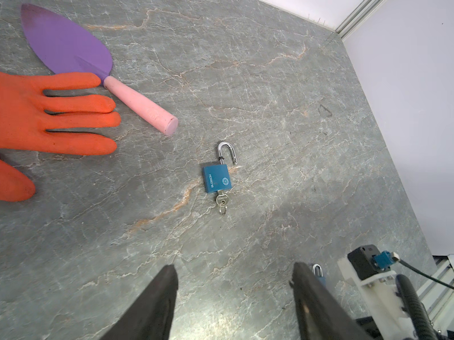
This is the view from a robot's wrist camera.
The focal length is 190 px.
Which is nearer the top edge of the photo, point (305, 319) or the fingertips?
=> The fingertips
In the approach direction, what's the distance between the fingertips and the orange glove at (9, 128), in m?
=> 0.119 metres
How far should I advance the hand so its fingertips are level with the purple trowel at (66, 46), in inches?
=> 8.4 inches
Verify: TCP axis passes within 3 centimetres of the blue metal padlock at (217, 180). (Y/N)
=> N
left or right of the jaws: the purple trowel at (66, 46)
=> Left
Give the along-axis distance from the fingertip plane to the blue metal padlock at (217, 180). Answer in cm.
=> 17.1 centimetres
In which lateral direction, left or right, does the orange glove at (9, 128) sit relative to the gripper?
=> Left
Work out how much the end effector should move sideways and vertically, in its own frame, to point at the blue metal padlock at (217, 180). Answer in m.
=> Left: 0.016 metres, then down: 0.047 metres
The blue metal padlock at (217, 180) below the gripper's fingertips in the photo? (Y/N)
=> N
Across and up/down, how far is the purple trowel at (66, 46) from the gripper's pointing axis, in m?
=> Left: 0.201 metres, then up: 0.107 metres
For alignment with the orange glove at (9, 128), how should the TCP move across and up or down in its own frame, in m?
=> Left: 0.208 metres, then up: 0.038 metres
